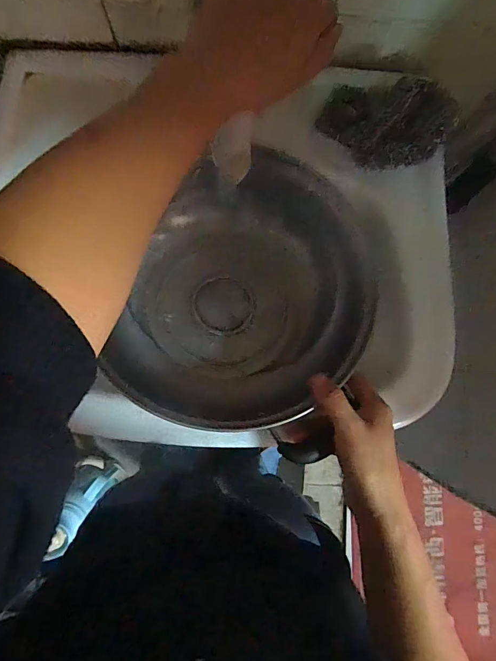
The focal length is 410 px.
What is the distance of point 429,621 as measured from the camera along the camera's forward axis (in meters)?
0.276

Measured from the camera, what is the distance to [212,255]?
436 mm

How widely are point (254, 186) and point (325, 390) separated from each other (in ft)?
0.732

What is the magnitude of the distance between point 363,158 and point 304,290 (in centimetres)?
13.9

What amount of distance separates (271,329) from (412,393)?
0.154 meters

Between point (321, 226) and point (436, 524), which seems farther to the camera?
point (436, 524)

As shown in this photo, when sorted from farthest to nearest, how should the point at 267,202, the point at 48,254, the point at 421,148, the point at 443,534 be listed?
the point at 443,534
the point at 267,202
the point at 421,148
the point at 48,254

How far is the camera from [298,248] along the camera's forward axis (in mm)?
433

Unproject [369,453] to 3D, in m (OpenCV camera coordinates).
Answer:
(0.090, 0.091, 0.306)

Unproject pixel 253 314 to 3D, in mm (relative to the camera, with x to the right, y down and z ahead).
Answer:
(6, -17, 437)

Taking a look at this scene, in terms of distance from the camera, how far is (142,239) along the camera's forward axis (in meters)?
0.202

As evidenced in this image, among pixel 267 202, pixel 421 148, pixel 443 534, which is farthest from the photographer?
pixel 443 534

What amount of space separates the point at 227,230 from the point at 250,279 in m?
0.057

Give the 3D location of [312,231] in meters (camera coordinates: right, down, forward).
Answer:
(0.067, -0.103, 0.428)

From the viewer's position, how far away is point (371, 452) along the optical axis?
12.04 inches

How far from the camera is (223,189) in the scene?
424mm

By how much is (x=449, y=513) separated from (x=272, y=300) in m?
1.111

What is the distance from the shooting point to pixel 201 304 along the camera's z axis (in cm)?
43.3

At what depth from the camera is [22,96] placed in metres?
0.399

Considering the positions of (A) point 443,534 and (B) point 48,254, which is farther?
(A) point 443,534

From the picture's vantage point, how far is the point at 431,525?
4.012 ft

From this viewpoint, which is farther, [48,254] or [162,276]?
[162,276]

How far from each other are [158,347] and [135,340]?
2.3 cm
